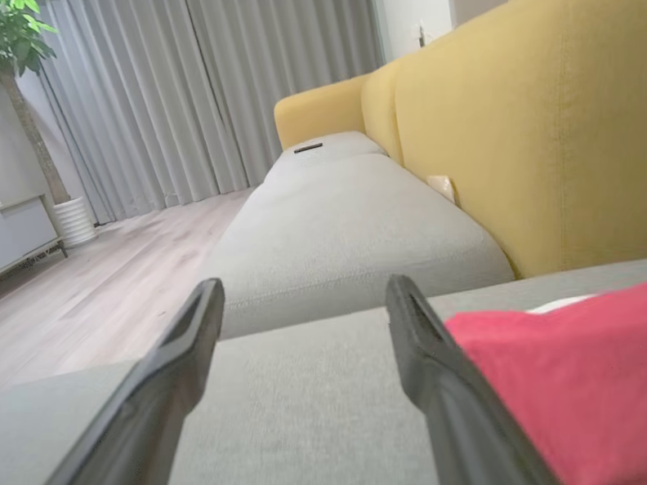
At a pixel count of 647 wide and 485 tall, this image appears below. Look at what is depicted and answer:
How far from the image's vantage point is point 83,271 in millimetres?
2388

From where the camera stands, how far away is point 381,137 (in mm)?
1921

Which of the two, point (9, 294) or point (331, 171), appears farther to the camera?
point (9, 294)

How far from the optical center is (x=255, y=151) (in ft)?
12.298

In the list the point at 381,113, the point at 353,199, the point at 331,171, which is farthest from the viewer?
the point at 381,113

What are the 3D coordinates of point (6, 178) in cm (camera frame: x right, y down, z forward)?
(-235.1, -47.9, 283.3)

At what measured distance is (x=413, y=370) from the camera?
0.268ft

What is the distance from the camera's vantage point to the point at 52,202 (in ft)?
10.384

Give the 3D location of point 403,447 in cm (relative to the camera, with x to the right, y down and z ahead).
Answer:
(5.0, 12.7, 24.6)

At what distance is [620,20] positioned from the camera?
46.4cm

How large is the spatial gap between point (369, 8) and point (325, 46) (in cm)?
45.8

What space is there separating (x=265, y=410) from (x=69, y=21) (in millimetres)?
4280

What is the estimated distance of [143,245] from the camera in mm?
2648

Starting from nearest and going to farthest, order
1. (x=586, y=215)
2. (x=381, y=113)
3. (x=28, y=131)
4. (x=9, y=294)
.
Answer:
1. (x=586, y=215)
2. (x=381, y=113)
3. (x=9, y=294)
4. (x=28, y=131)

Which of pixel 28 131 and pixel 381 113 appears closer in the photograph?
pixel 381 113

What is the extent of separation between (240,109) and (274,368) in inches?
141.45

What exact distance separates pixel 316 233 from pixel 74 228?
3103 mm

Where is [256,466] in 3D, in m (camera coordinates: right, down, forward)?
(-0.043, 0.147, 0.255)

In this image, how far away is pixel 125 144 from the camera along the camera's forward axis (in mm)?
3707

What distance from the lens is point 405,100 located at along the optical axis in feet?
4.423

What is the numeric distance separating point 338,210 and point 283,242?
169 mm

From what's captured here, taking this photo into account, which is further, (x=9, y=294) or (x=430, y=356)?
(x=9, y=294)

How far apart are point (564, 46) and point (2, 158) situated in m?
3.589
